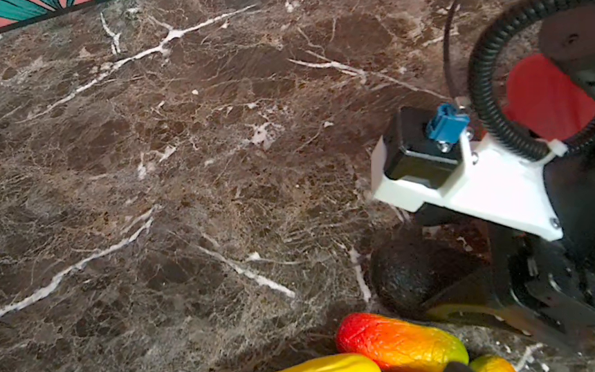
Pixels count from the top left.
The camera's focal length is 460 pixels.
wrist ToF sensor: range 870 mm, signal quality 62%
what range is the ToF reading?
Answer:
870 mm
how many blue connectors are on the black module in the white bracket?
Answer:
There's one blue connector.
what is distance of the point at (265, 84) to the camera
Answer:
477 mm
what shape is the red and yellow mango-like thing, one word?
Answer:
Oval
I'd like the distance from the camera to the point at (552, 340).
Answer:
308 mm
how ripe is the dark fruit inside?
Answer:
Can't tell how ripe it is inside from a photo.
